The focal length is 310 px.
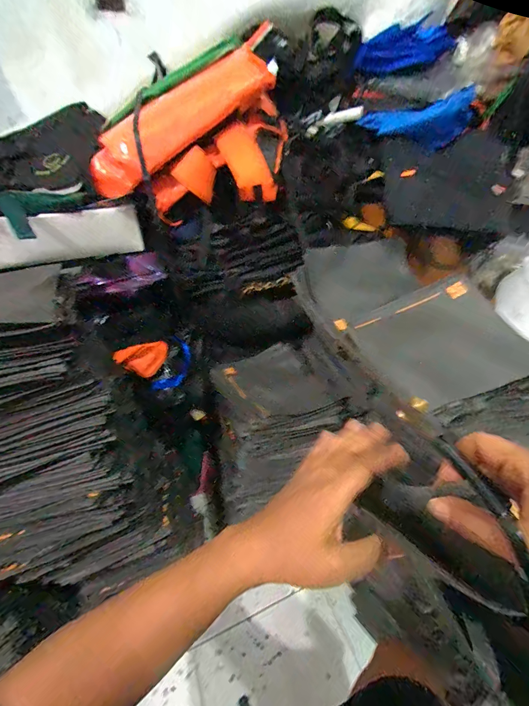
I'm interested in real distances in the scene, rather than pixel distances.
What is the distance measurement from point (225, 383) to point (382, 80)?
110.9cm

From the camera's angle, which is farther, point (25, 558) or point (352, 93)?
point (352, 93)

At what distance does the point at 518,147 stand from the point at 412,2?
569 millimetres

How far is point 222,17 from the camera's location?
1.142 meters

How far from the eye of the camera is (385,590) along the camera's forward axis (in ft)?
3.050

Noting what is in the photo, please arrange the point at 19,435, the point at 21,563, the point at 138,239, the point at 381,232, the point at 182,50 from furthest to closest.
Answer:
the point at 182,50
the point at 381,232
the point at 138,239
the point at 21,563
the point at 19,435

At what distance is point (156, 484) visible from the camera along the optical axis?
2.735ft

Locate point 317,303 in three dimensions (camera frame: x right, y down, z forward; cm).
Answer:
(17.2, -16.2, 102.1)

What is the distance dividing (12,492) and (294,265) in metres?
0.858

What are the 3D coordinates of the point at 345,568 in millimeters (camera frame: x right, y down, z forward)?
(61, 163, 238)

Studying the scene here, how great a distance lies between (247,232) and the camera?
862mm

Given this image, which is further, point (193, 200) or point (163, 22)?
point (163, 22)

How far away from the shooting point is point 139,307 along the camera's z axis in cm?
88.4

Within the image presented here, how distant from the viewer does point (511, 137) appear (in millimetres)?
1046

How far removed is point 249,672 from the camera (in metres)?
0.854

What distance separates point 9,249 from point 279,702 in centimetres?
127.0

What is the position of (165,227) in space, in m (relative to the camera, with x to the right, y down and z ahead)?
(-0.272, -0.343, 0.864)

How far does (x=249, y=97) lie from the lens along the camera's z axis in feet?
2.558

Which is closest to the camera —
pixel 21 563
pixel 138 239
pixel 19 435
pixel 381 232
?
pixel 19 435

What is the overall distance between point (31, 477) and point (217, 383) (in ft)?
1.733

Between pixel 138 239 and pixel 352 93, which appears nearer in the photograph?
pixel 138 239

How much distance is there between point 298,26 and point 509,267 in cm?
106.9

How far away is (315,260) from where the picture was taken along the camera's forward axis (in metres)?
0.980
